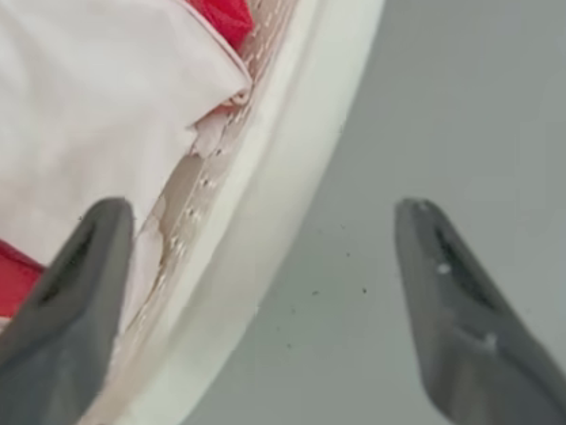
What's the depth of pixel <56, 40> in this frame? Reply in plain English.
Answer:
Approximately 0.235 meters.
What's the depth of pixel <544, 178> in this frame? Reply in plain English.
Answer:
Approximately 0.290 meters.
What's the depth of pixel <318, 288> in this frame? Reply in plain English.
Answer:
Approximately 0.283 meters.
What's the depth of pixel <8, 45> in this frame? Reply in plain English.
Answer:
Approximately 0.233 meters.
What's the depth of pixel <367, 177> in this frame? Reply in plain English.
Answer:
Approximately 0.287 meters.
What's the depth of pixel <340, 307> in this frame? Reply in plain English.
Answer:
Approximately 0.284 meters.
